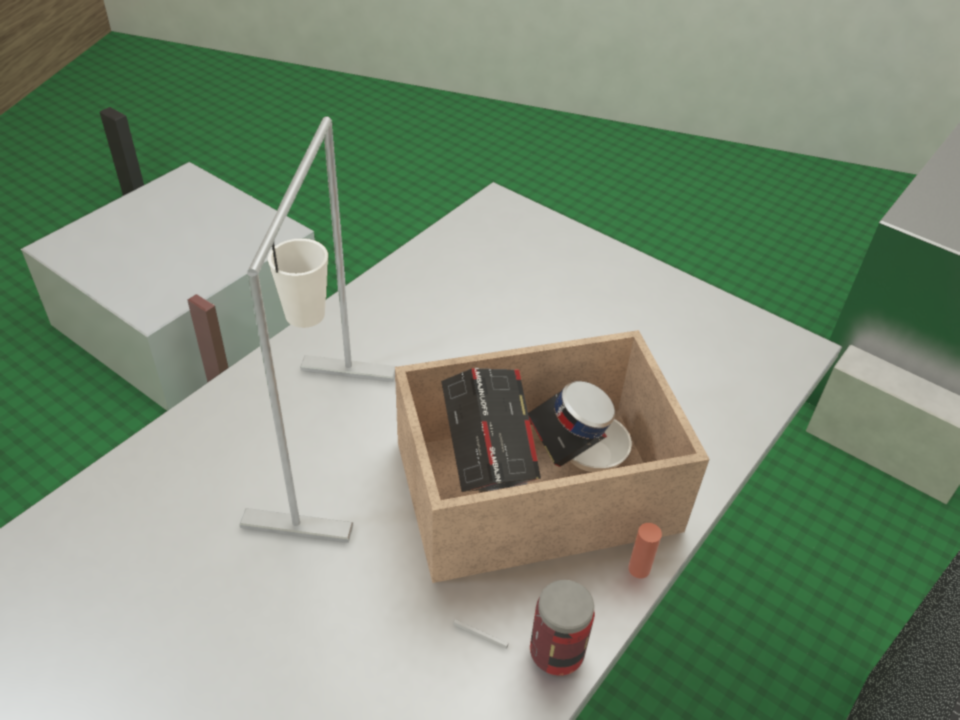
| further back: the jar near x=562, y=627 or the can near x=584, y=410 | The can. |
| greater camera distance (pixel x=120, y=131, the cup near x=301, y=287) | Pixel x=120, y=131. |
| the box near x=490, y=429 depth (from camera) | 1.2 metres. |
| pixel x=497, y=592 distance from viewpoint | 1.3 metres. |
